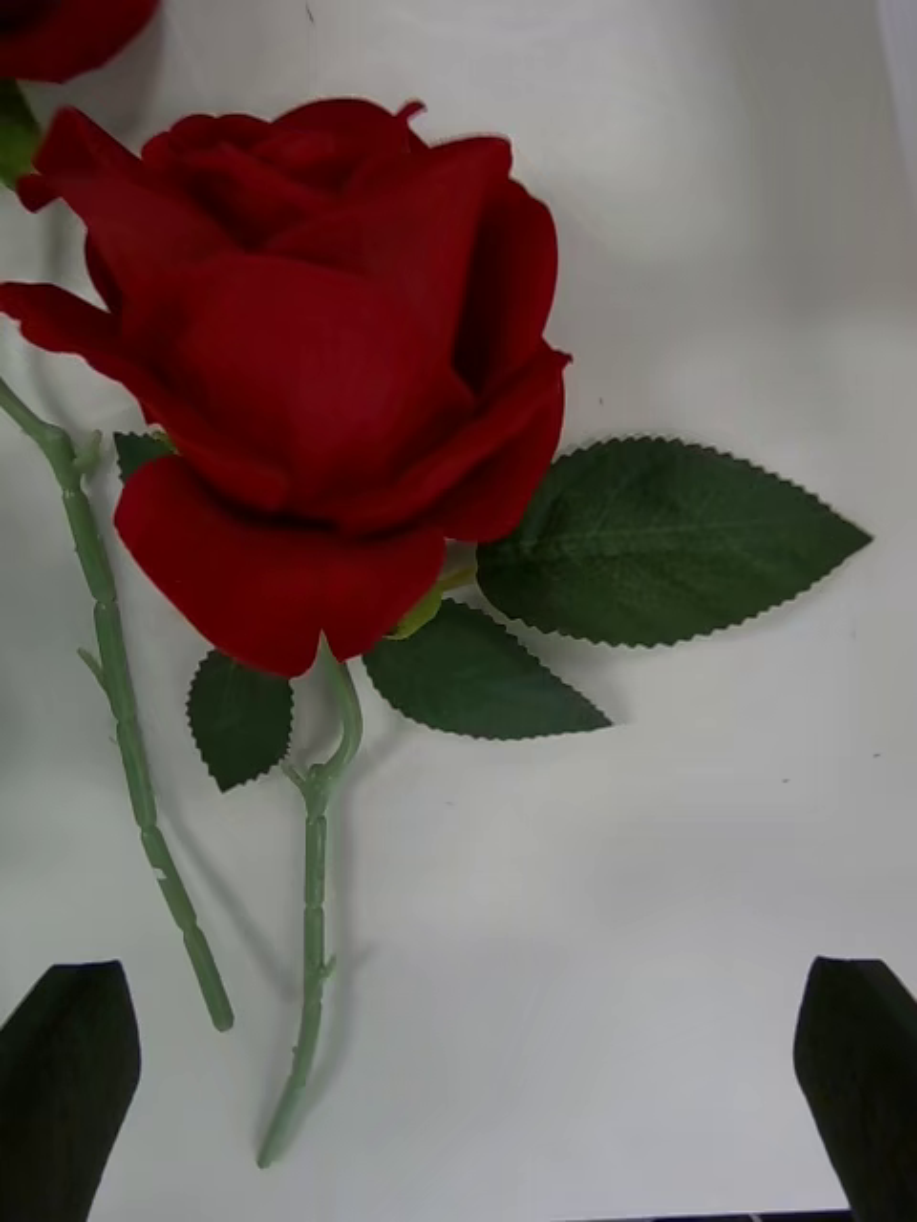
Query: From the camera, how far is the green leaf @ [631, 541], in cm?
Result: 15 centimeters.
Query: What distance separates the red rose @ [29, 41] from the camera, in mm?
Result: 137 millimeters.
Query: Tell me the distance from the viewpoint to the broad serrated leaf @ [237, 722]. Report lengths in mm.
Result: 189 millimeters.
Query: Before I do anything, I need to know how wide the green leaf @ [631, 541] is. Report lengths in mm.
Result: 41 millimeters.
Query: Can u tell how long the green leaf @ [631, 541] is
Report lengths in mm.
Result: 72 millimeters.
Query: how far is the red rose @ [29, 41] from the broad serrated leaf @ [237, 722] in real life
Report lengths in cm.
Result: 14 centimeters.
